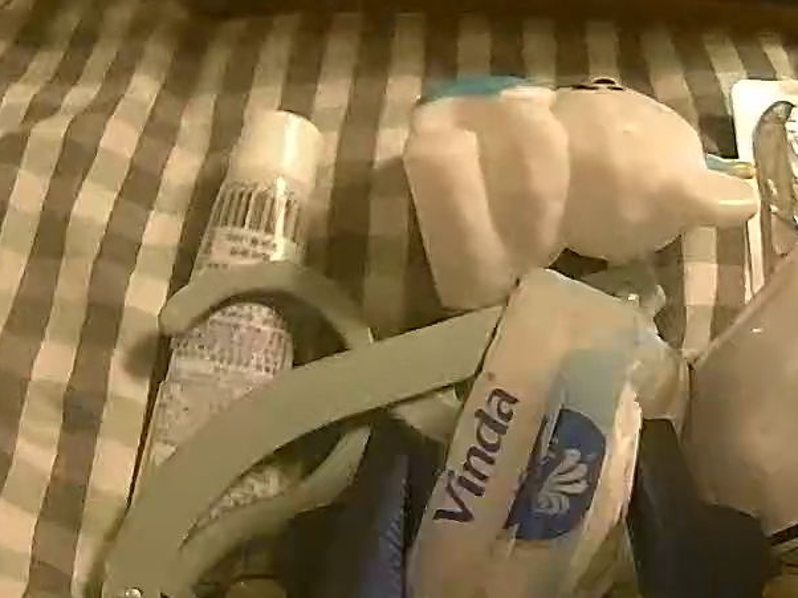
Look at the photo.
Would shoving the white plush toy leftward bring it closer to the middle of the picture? Yes.
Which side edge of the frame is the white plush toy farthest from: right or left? Left.
